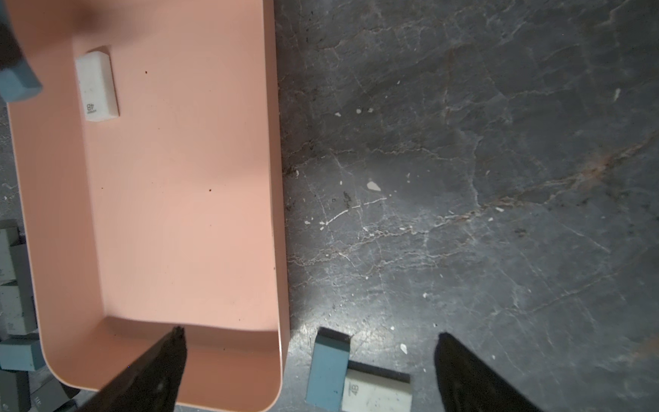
Identify whichever of pixel 107,294 and pixel 29,82 lies farther from the camera. Use a full sentence.
Answer:
For pixel 107,294 versus pixel 29,82, the deeper object is pixel 107,294.
Pixel 588,55 is how far from pixel 609,271? Round it. Use a full sentence.
Answer:
The 3D distance between pixel 609,271 and pixel 588,55 comes to 12 centimetres.
Tell me the distance from the camera to pixel 344,195. Round it. Use a full sentence.
Answer:
Judging by eye, pixel 344,195 is 18 centimetres from the camera.
Estimate how far pixel 246,170 lies from pixel 344,195 in the physical scene. Round it. Use a full sentence.
Answer:
The distance separating pixel 344,195 and pixel 246,170 is roughly 7 centimetres.
How far off is pixel 29,82 from pixel 137,17? Round it. Use a full sentence.
Answer:
The distance of pixel 137,17 from pixel 29,82 is about 10 centimetres.
Need depth of pixel 609,271 from the camera. Round it. Use a full sentence.
Answer:
The distance from the camera to pixel 609,271 is 16 centimetres.
What depth would a depth sensor at the camera report for pixel 137,17? Round it. Use a full sentence.
Answer:
From the viewpoint of this photo, pixel 137,17 is 18 centimetres away.
